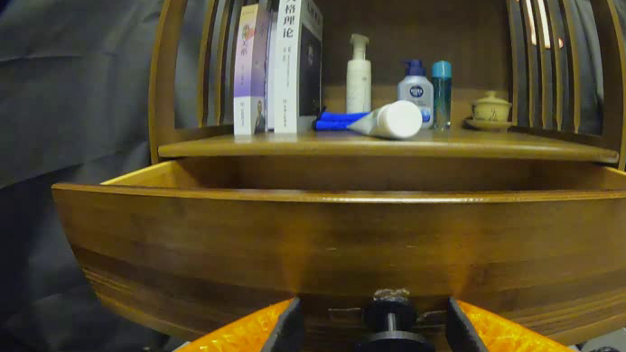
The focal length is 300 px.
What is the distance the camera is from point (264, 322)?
119 millimetres

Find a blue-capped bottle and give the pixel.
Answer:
(415, 88)

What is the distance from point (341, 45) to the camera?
0.57 m

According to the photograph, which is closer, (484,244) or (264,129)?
(484,244)

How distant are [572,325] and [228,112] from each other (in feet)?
1.72

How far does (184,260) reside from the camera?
160mm

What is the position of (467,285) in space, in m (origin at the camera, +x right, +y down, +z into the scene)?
(0.076, 0.065, 0.125)

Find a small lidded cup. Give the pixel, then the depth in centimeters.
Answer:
(491, 109), 42.9 centimeters

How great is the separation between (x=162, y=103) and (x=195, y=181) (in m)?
0.12

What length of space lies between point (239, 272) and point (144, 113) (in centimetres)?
83.1

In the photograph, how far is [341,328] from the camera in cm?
14.7

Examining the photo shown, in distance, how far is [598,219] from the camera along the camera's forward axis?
0.10 meters

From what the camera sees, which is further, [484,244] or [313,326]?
[313,326]

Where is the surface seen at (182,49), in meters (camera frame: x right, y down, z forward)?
(-0.448, -0.462, 0.811)

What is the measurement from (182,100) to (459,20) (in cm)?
79.1

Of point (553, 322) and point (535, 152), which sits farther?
point (535, 152)

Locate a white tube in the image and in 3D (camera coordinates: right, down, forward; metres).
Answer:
[388,120], at (0.067, -0.058, 0.257)

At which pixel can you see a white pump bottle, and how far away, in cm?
[359,74], 47.8 cm

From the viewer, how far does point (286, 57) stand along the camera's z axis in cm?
39.7

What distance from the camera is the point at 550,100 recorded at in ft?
1.16

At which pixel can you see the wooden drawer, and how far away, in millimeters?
(385, 249), 130 millimeters

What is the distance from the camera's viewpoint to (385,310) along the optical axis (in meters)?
0.13
